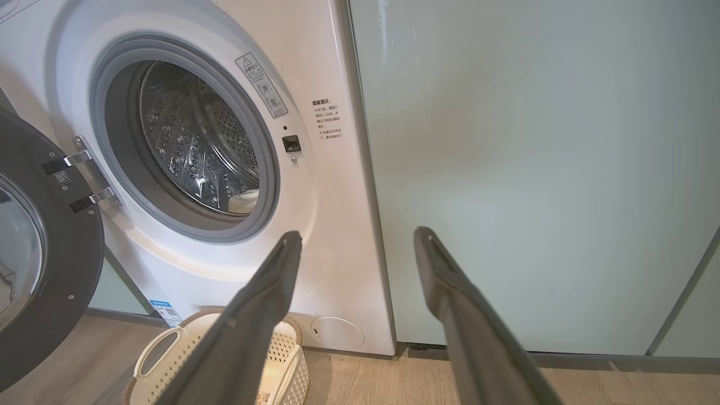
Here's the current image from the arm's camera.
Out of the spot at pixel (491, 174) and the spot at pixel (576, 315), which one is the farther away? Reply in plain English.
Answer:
The spot at pixel (576, 315), it's more distant.
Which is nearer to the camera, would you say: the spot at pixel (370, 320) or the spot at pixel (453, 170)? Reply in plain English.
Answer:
The spot at pixel (453, 170), by the look of it.
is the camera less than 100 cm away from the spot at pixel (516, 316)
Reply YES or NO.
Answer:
YES
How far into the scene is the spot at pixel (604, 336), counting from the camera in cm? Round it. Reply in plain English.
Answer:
Estimated at 42 cm.
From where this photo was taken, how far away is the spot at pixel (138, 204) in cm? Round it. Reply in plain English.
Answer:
Close to 50 cm.
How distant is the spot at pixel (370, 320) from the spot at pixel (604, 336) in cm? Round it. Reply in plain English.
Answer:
It comes to 38 cm.
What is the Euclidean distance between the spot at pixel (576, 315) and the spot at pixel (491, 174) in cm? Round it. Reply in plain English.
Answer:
That's roughly 29 cm.
